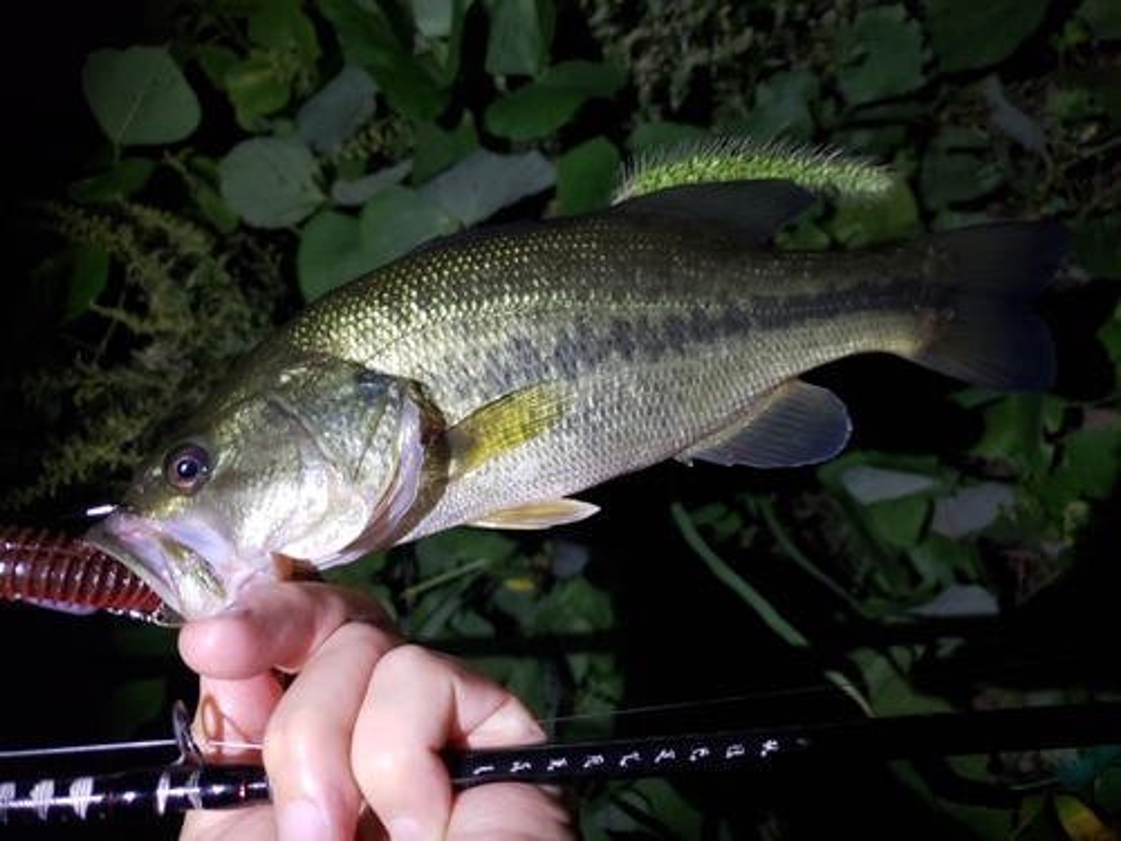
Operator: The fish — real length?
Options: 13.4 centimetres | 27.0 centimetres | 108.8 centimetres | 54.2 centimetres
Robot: 27.0 centimetres
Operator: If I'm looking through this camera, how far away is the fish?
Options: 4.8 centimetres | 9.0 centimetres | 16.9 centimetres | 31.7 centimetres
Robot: 31.7 centimetres
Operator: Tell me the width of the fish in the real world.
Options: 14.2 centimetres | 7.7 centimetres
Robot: 7.7 centimetres
